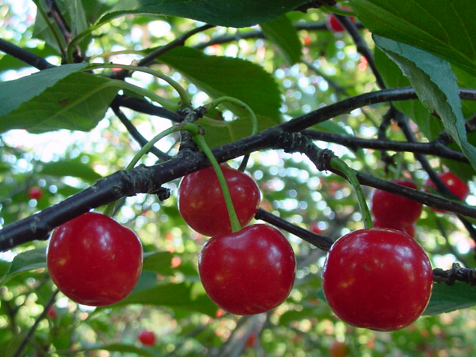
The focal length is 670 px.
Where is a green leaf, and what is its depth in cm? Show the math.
Pixel: (230, 86)
Edges: (174, 49), (275, 124)
Span in pixels = √((275 − 174)² + (124 − 49)²) = 126 px
Actual span ≈ 3.3 cm
Depth = focal length × actual span / span in pixels = 670 × 3.3 / 126 = 17.5 cm
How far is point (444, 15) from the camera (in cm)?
12.6
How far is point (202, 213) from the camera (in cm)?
14.3
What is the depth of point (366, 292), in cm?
12.2
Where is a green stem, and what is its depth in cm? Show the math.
Pixel: (153, 73)
Edges: (92, 63), (188, 95)
Span in pixels = √((188 − 92)² + (95 − 63)²) = 101 px
Actual span ≈ 2.2 cm
Depth = focal length × actual span / span in pixels = 670 × 2.2 / 101 = 14.6 cm
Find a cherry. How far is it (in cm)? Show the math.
Pixel: (377, 279)
Edges: (323, 268), (431, 291)
Span in pixels = √((431 − 323)² + (291 − 268)²) = 110 px
Actual span ≈ 2.0 cm
Depth = focal length × actual span / span in pixels = 670 × 2.0 / 110 = 12.2 cm
